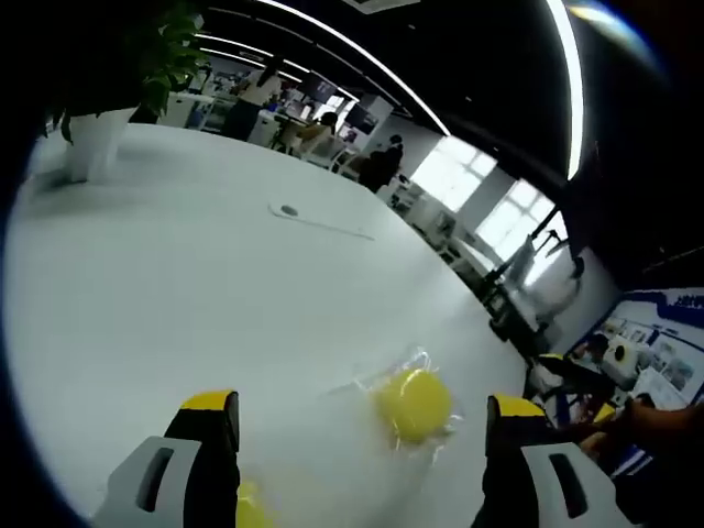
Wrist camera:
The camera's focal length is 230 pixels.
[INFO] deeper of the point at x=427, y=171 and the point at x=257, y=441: The point at x=427, y=171
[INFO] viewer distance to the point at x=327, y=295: 31.9 cm
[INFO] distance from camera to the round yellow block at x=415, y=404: 20.5 cm
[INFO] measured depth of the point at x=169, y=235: 20.9 cm
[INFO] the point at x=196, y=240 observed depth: 23.6 cm
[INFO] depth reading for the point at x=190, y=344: 15.3 cm
